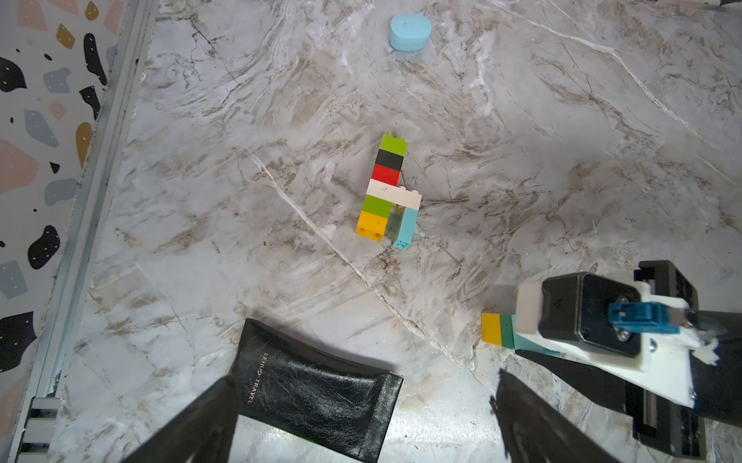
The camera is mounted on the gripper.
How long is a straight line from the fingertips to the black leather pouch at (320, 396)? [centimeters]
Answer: ~20.5cm.
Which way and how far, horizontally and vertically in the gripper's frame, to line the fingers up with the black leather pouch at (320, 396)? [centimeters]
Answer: Left by 4.7cm, down by 16.7cm.
